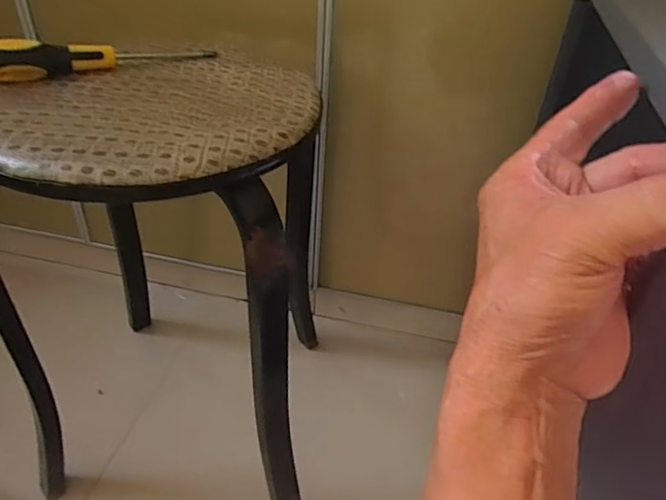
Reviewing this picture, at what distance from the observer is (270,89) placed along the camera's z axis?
0.473m

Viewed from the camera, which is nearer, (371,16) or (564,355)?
(564,355)

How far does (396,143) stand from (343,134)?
0.147m

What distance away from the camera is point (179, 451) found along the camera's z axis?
68.1 centimetres

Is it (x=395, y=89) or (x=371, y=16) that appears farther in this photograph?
(x=395, y=89)

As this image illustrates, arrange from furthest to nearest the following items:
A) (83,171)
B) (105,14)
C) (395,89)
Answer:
(395,89)
(105,14)
(83,171)

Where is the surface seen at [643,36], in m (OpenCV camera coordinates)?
(0.282, -0.193, 0.492)

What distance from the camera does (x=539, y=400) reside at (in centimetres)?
20.4

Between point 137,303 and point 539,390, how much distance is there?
70.3cm

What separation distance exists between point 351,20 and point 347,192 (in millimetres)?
303

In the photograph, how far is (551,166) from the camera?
235 millimetres

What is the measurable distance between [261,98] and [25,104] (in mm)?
184

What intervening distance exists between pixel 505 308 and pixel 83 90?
15.58 inches

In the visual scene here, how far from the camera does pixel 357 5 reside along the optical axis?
926 millimetres

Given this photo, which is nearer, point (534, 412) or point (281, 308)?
point (534, 412)

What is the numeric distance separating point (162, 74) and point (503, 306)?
39.9 centimetres

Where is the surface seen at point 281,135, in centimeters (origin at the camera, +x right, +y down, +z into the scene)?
(-3.9, -8.8, 41.1)

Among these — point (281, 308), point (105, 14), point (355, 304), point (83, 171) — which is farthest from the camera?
point (355, 304)

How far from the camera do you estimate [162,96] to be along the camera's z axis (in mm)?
442

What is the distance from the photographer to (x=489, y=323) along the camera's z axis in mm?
205

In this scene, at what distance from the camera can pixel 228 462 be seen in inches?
26.40

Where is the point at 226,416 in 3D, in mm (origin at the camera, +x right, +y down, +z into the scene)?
(-142, 222, 709)

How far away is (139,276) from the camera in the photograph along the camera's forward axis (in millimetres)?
776
